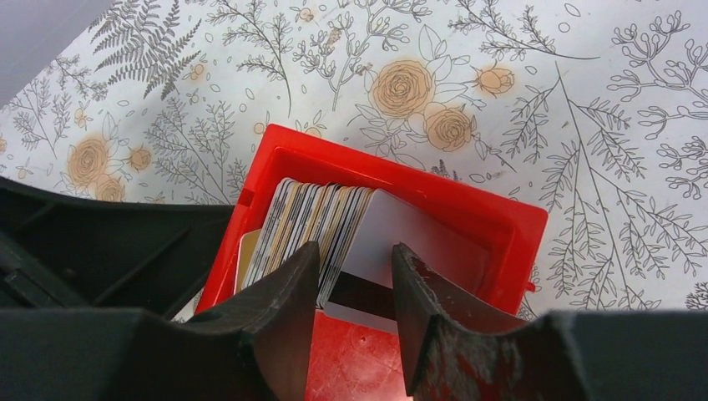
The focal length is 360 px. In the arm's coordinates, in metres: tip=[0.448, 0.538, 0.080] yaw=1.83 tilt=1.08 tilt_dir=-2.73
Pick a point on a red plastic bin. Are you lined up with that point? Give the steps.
Red plastic bin: at (355, 361)
Spot straight below the gripper: (355, 249)
Offset right in the picture ≈ -0.009 m
Offset up in the picture ≈ -0.050 m
Picture right, in the arm's axes = (cos(yaw), sin(yaw)) = (cos(1.83), sin(1.83)) = (-0.256, 0.967)
Picture up, in the arm's axes = (-sin(yaw), cos(yaw)) = (-0.967, -0.256)
Move = offset right × picture right + offset up × picture up = -0.009 × (-0.256, 0.967) + (-0.050) × (-0.967, -0.256) = (0.051, 0.004) m
New position = tip + move = (0.448, 0.538) + (0.051, 0.004) = (0.499, 0.542) m
Distance to move = √(0.051² + 0.004²) = 0.051 m
Lined up (within 0.02 m)? 0.051 ≥ 0.02, so no
